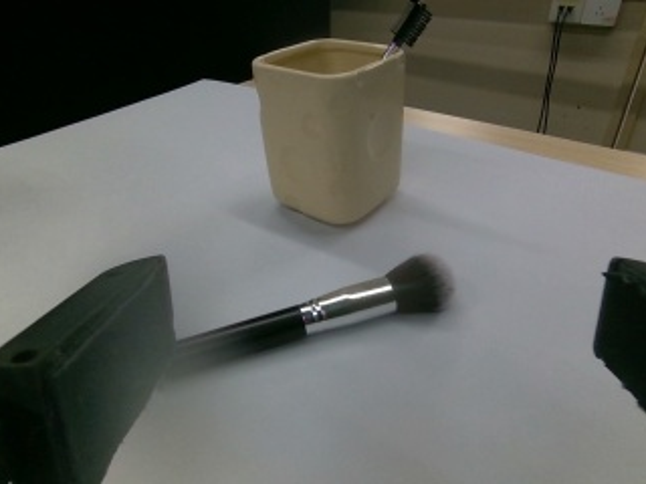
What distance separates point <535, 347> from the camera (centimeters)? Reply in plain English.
From where the picture was taken, point <535, 347> is about 21.6 cm away.
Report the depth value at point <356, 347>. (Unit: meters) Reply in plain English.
The camera sees point <356, 347> at a depth of 0.227 m.
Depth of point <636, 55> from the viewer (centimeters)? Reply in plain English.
In camera coordinates, point <636, 55> has a depth of 115.7 cm.
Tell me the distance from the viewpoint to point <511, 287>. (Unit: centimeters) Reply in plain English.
Point <511, 287> appears at a camera distance of 25.2 cm.
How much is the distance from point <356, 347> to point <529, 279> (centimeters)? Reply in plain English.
The distance separating point <356, 347> and point <529, 279> is roughly 11.5 cm.
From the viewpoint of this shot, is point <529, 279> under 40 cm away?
yes
